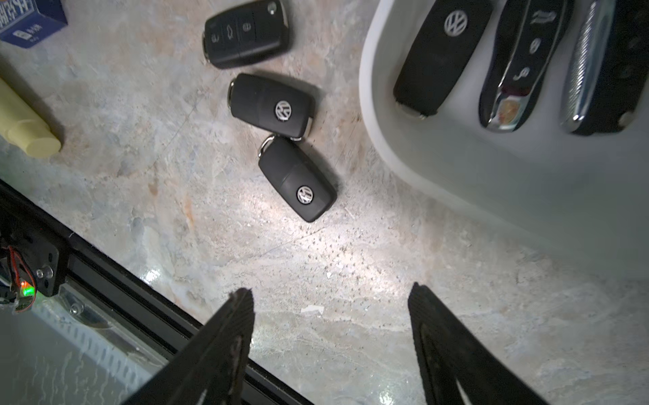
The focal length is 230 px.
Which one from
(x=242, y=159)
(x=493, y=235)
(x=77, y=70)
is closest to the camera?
(x=493, y=235)

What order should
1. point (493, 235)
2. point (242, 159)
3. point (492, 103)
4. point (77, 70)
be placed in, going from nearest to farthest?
point (492, 103)
point (493, 235)
point (242, 159)
point (77, 70)

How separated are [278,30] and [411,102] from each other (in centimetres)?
10.9

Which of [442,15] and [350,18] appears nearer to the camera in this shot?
[442,15]

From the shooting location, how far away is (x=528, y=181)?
157 mm

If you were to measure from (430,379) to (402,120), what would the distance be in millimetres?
144

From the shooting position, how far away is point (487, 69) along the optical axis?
0.156 metres

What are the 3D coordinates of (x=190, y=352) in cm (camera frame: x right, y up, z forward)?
(-4.0, -4.1, 6.6)

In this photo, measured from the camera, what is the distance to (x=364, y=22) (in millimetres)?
171

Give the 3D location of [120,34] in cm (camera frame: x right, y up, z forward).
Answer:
(-19.5, 14.5, 21.4)

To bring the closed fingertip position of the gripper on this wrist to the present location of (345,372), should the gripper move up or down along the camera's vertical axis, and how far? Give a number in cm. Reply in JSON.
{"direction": "down", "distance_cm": 8.7}

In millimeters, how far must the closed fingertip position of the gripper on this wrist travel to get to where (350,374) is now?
134

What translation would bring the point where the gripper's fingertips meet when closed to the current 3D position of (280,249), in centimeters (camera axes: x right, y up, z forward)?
(-4.2, 1.1, 10.3)

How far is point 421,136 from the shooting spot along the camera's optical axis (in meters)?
0.169

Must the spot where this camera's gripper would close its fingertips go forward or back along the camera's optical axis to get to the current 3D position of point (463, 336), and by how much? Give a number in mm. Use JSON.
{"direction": "back", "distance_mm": 26}

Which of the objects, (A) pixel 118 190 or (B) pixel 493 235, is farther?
(A) pixel 118 190

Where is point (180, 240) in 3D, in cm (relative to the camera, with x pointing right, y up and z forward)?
(-14.0, -3.5, 21.7)

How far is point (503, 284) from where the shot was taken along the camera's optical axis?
6.51 inches

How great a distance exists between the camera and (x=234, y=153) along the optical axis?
201 millimetres

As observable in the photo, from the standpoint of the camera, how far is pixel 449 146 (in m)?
0.166

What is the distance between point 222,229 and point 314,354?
13.2 cm

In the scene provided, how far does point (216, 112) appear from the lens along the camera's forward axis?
201 mm

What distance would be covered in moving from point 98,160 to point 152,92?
0.295 feet

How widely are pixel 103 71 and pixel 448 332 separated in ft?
1.096

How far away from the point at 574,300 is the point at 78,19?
477mm

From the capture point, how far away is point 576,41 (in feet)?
0.433
